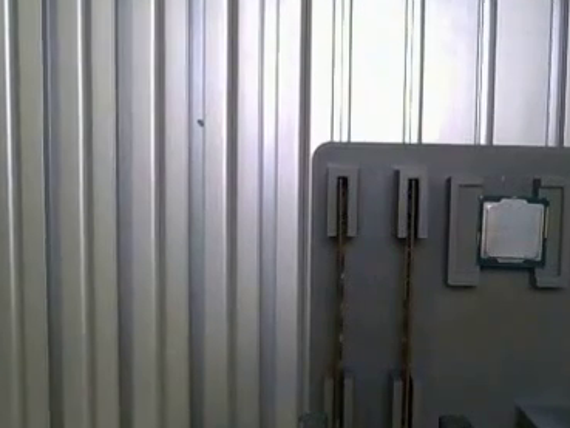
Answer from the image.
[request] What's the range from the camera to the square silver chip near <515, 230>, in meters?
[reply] Looks like 0.308 m.
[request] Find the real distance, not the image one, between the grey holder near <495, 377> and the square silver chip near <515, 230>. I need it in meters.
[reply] Somewhere around 0.082 m.
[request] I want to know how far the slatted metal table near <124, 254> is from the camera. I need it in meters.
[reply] 0.345 m from the camera.
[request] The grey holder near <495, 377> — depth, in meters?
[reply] Roughly 0.322 m from the viewpoint.
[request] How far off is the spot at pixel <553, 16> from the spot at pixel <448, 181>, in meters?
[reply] About 0.109 m apart.
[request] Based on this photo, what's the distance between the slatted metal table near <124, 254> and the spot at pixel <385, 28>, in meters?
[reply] It's about 0.188 m.
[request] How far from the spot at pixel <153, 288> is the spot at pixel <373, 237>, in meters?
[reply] Around 0.124 m.
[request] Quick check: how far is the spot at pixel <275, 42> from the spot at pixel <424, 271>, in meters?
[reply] Estimated: 0.147 m.
